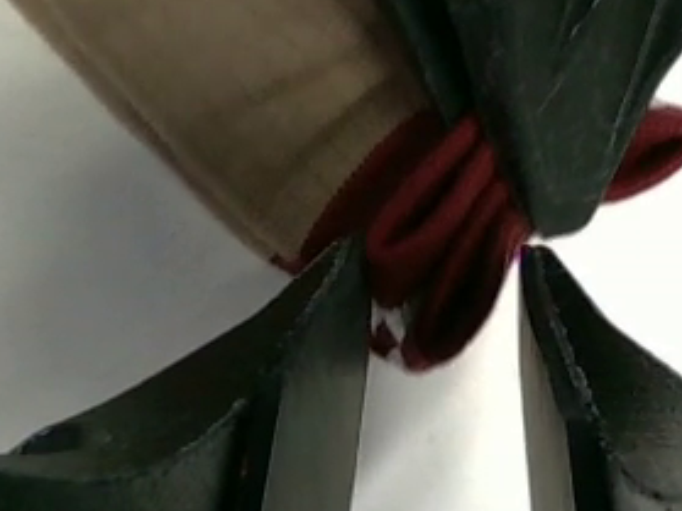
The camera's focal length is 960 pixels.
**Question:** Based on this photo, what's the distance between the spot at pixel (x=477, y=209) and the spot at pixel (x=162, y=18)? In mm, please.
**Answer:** 59 mm

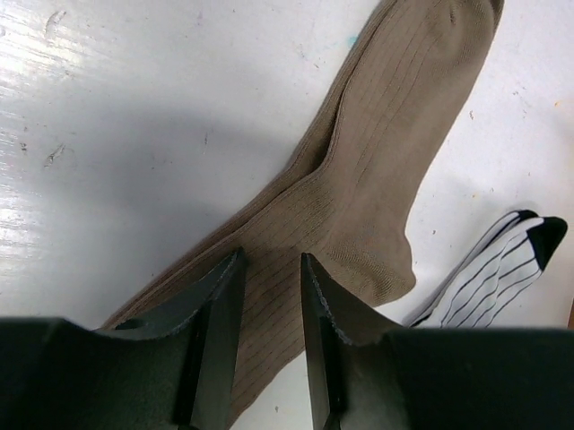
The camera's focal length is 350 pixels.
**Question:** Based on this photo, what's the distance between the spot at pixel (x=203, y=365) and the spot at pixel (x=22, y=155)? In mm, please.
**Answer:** 85 mm

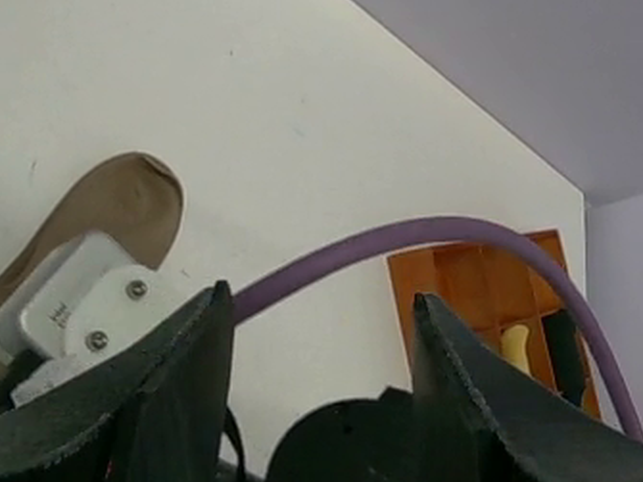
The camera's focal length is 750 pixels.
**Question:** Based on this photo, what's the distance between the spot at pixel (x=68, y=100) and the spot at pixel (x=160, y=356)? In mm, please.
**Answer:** 440 mm

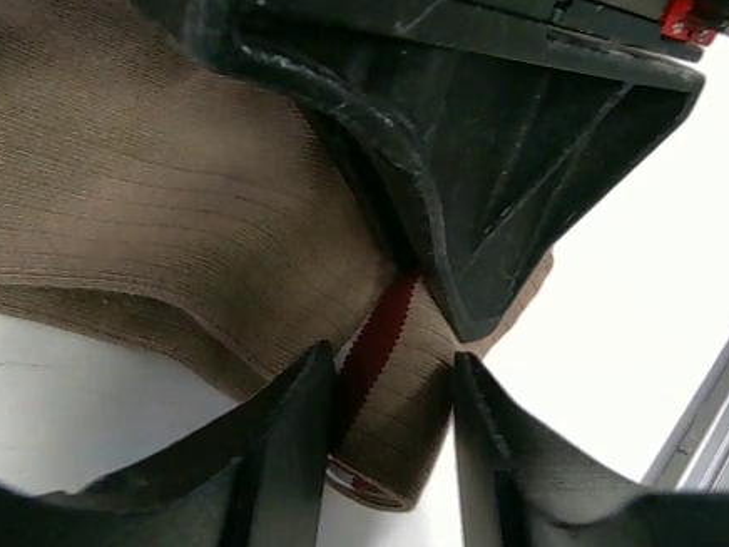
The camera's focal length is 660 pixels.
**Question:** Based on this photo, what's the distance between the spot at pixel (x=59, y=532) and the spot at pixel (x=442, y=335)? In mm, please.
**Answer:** 114 mm

